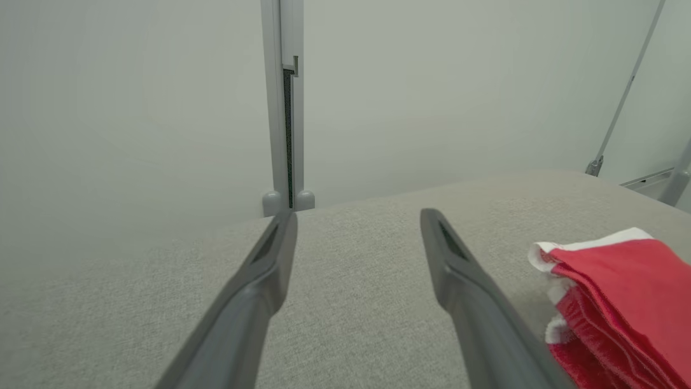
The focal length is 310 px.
depth at the point at (448, 66): 65.7 cm
depth at the vertical metal post near (282, 81): 57.1 cm
depth at the garment near (652, 310): 16.3 cm
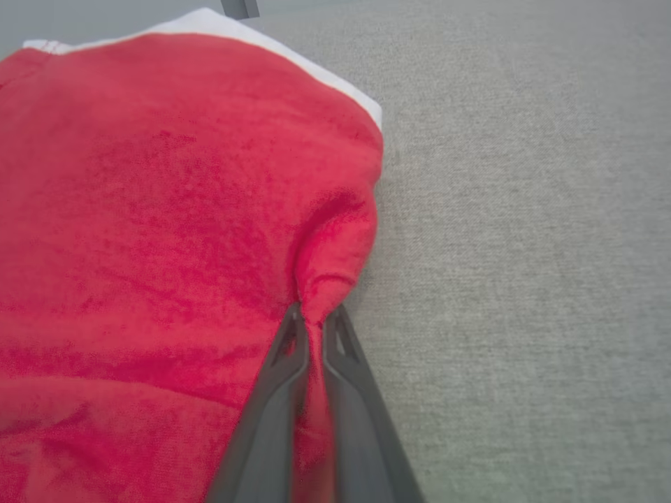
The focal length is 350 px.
depth at the point at (453, 325): 11.5 cm
depth at the point at (528, 279): 12.2 cm
depth at the point at (395, 265): 12.8 cm
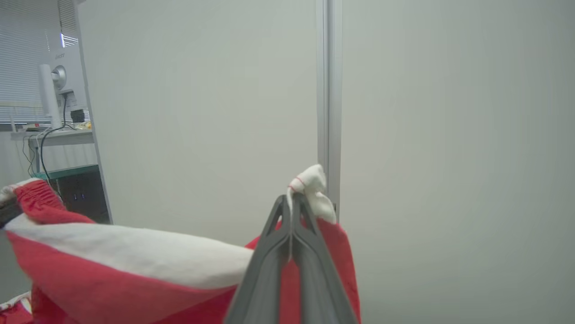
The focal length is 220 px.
depth at the monitor near (59, 90): 132.6 cm
depth at the point at (286, 86): 60.7 cm
depth at the point at (261, 110): 64.9 cm
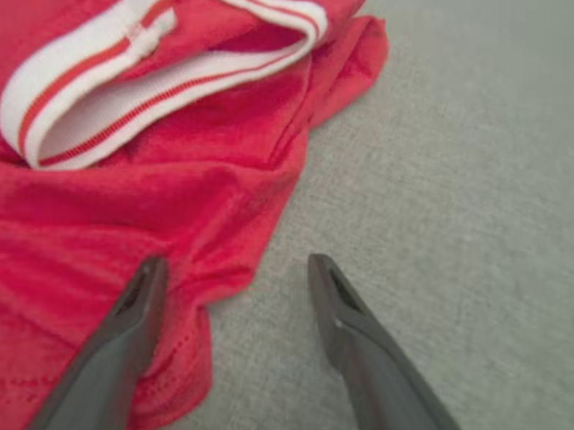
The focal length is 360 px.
depth at the point at (319, 115): 14.8 cm
depth at the point at (362, 180): 13.7 cm
depth at the point at (555, 267): 13.6 cm
